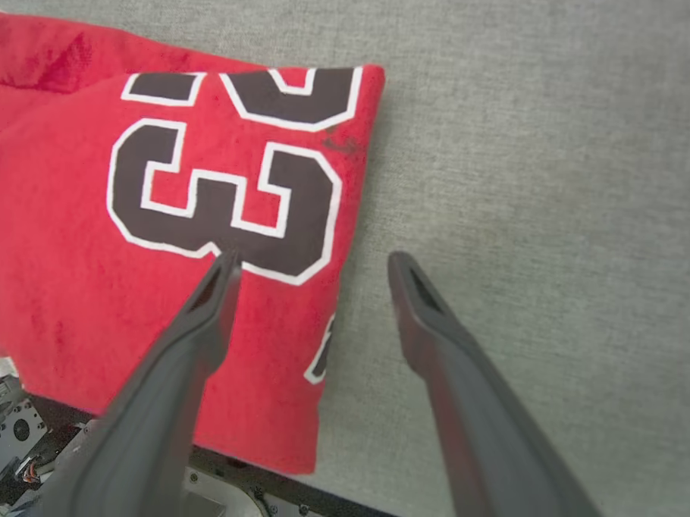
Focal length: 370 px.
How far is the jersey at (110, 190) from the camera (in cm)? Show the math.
True size ~ 16.0 cm
Endpoints: (72, 405), (138, 37)
Size in pixels = sqrt((138 - 72)**2 + (405 - 37)**2) = 374 px
Depth = focal length * true size / size in pixels = 370 * 16.0 / 374 = 15.8 cm
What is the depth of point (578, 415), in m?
0.128
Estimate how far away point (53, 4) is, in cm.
18.7
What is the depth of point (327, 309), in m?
0.126
